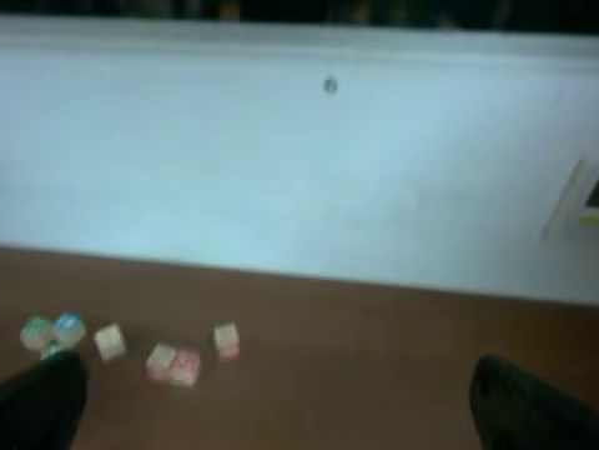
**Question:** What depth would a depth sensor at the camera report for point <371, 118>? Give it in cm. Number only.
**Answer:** 54.2

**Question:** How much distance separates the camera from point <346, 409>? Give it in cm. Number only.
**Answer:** 51.9

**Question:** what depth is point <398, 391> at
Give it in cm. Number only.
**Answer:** 54.4

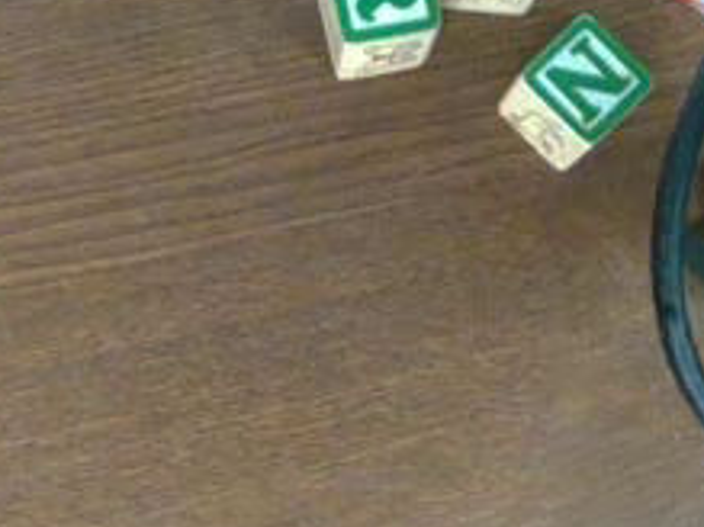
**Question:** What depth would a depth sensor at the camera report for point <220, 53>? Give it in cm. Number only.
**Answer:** 33.3

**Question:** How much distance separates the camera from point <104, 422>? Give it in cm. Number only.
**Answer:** 31.0

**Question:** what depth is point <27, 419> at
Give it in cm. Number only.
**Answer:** 30.8

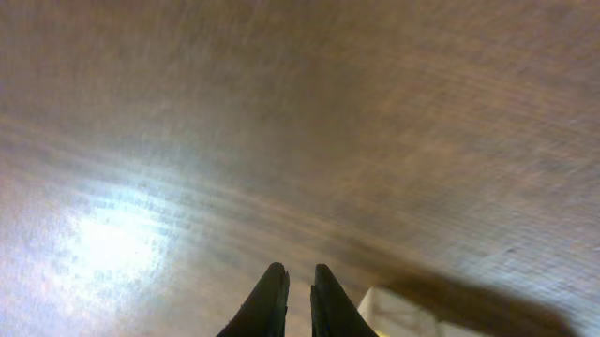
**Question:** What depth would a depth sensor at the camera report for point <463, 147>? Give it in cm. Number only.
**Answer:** 11.5

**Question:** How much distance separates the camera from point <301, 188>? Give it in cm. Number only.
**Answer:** 13.4

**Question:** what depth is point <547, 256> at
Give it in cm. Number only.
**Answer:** 11.2

